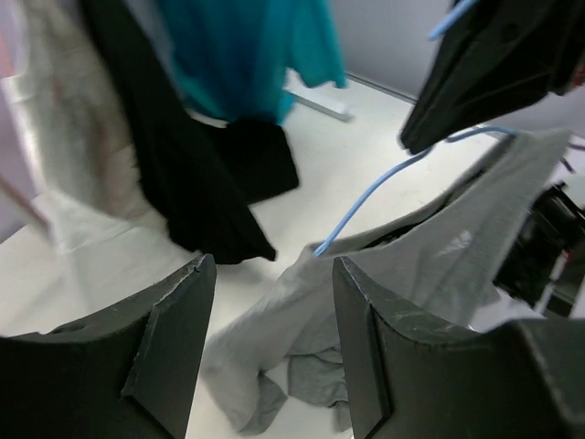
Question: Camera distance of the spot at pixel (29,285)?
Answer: 635 mm.

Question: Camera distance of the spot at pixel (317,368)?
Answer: 498 mm.

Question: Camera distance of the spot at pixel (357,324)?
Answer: 97 mm.

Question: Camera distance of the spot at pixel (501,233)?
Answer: 352 mm.

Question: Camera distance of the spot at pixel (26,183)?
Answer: 670 mm.

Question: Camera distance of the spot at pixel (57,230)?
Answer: 358 mm.

